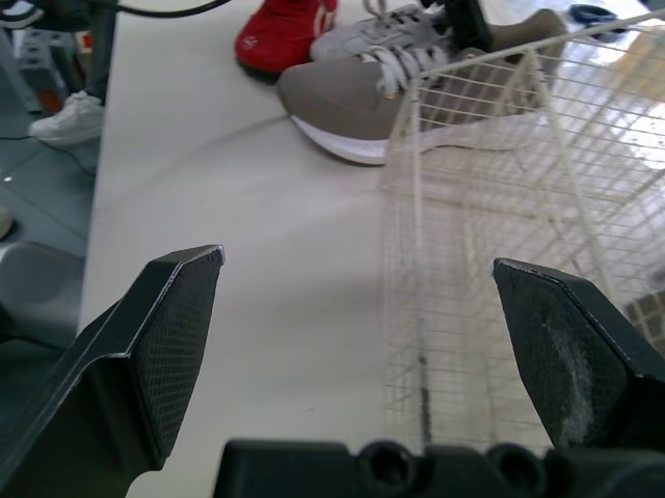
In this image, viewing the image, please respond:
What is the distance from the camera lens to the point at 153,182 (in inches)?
12.38

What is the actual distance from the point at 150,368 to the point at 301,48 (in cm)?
39.4

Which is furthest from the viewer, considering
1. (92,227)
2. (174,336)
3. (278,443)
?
(92,227)

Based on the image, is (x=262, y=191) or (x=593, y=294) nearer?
(x=593, y=294)

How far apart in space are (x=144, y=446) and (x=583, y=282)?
0.272 feet

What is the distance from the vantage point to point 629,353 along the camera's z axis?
0.06 meters

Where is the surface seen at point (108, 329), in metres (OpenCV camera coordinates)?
(-0.034, 0.012, 0.062)

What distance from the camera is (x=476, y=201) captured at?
0.34 meters

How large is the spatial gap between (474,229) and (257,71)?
10.02 inches

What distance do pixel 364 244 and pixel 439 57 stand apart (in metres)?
0.16

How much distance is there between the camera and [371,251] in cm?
30.2

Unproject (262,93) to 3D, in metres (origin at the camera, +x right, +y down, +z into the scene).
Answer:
(-0.065, -0.145, 0.379)

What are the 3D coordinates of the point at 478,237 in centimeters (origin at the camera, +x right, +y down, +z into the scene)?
(11.6, -0.9, 31.7)

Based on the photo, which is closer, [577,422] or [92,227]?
[577,422]

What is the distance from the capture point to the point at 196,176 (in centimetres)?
32.1

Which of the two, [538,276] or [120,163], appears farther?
[120,163]

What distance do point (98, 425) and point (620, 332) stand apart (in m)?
0.08

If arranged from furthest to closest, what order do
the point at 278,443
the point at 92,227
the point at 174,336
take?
the point at 92,227, the point at 174,336, the point at 278,443

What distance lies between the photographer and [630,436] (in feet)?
0.20

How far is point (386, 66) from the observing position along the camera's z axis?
318 millimetres

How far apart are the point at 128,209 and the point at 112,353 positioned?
10.73 inches

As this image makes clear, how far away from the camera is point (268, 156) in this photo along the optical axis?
339 millimetres

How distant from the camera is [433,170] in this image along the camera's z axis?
34.6 centimetres
